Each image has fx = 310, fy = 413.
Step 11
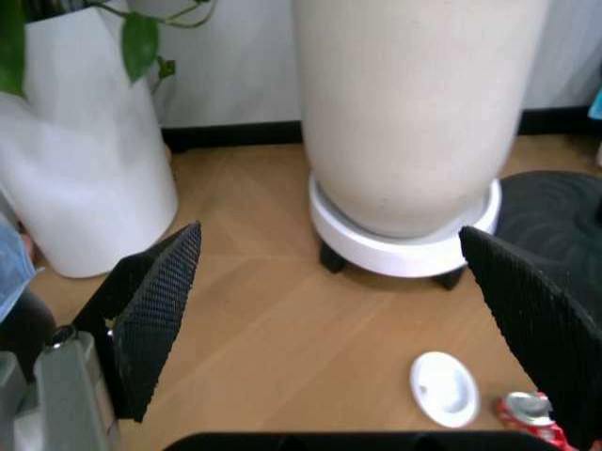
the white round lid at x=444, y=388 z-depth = 48.8 cm.
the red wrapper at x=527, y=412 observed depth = 44.0 cm.
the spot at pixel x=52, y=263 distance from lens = 75.1 cm.
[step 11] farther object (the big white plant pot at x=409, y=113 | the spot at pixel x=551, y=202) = The spot at pixel x=551, y=202.
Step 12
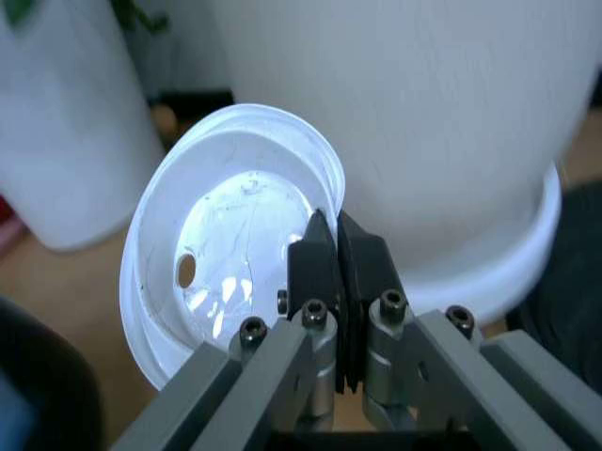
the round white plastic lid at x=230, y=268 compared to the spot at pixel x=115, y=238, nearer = The round white plastic lid at x=230, y=268.
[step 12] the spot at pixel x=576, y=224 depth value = 42.5 cm.
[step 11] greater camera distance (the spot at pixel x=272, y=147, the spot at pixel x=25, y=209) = The spot at pixel x=272, y=147.
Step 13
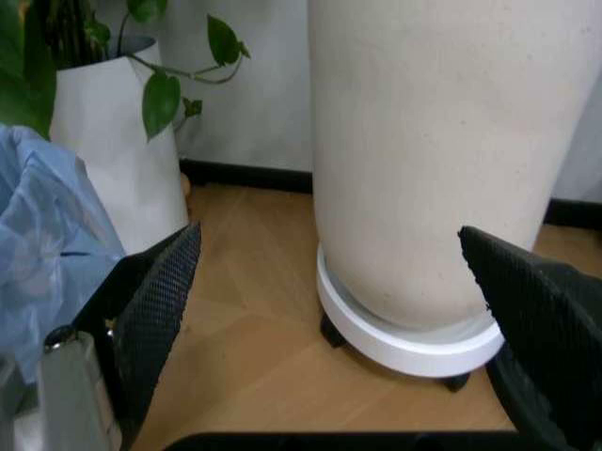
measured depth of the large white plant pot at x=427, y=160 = 38.9 cm.
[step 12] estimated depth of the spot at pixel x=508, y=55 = 22.2 cm.
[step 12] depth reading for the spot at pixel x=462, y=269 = 33.6 cm.
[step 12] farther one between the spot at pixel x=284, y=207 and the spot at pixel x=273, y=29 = The spot at pixel x=273, y=29.
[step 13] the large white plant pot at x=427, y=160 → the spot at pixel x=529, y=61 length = 13.0 cm.
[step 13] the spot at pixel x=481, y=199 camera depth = 40.3 cm.
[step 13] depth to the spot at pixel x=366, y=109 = 40.2 cm.
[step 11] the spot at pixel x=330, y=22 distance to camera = 45.4 cm.
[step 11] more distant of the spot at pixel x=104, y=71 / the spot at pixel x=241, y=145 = The spot at pixel x=241, y=145.
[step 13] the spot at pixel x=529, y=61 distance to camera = 33.6 cm.
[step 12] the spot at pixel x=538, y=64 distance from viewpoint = 22.9 cm.
